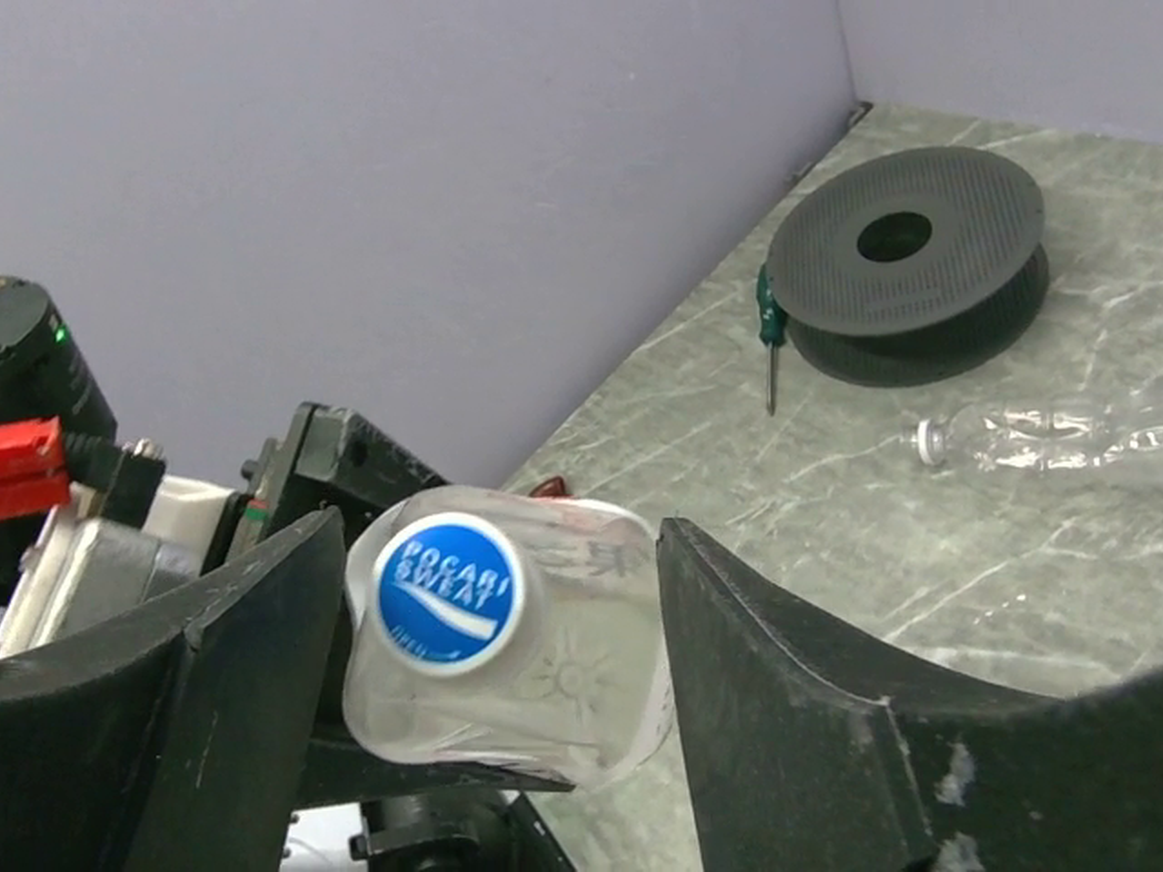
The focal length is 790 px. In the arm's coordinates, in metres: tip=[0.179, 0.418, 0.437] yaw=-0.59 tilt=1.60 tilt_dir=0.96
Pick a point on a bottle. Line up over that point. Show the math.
Bottle: pixel (509, 653)
Going straight down, the gripper lands at: (576, 605)
Error right in the picture ≈ 0.001 m
Error up in the picture ≈ -0.023 m
Picture right, in the arm's axes = (cos(yaw), sin(yaw)) = (cos(-0.59), sin(-0.59)) = (0.831, -0.556)
Picture up, in the arm's axes = (-sin(yaw), cos(yaw)) = (0.556, 0.831)
Move = error right × picture right + error up × picture up = 0.001 × (0.831, -0.556) + (-0.023) × (0.556, 0.831) = (-0.012, -0.020) m
New position = tip + move = (0.179, 0.418) + (-0.012, -0.020) = (0.167, 0.398) m
Distance to move = √((-0.012)² + (-0.020)²) = 0.023 m
Lined up before moving (within 0.02 m)? 0.023 ≥ 0.02, so no
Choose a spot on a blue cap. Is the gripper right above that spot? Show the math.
Blue cap: pixel (446, 571)
Going straight down, the gripper lands at: (576, 605)
Error right in the picture ≈ -0.004 m
Error up in the picture ≈ -0.011 m (measured parallel to the ground, though from here the point appears above the landing spot)
Picture right, in the arm's axes = (cos(yaw), sin(yaw)) = (cos(-0.59), sin(-0.59)) = (0.831, -0.556)
Picture up, in the arm's axes = (-sin(yaw), cos(yaw)) = (0.556, 0.831)
Move = error right × picture right + error up × picture up = -0.004 × (0.831, -0.556) + (-0.011) × (0.556, 0.831) = (-0.009, -0.007) m
New position = tip + move = (0.179, 0.418) + (-0.009, -0.007) = (0.170, 0.411) m
Distance to move = √((-0.009)² + (-0.007)²) = 0.011 m
Lined up (within 0.02 m)? 0.011 < 0.02, so yes
